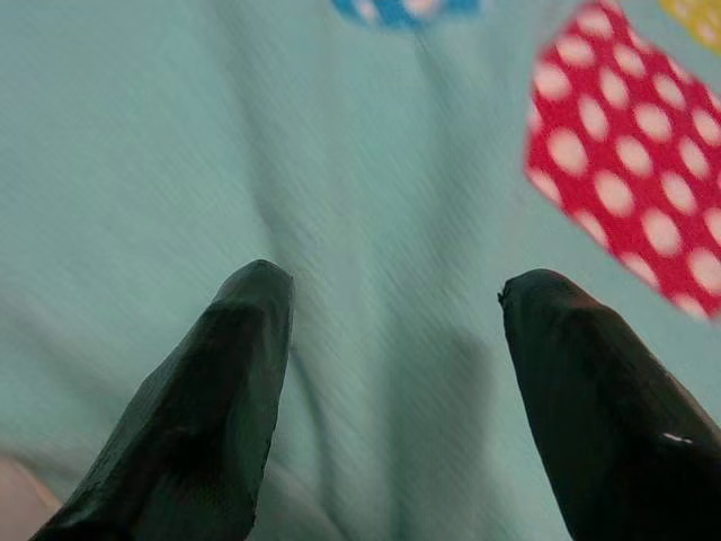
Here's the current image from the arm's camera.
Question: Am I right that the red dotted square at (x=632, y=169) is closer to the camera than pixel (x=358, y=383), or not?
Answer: No.

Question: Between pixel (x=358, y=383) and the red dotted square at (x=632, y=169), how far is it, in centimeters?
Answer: 17.7

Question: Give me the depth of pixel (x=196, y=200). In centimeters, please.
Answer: 12.5

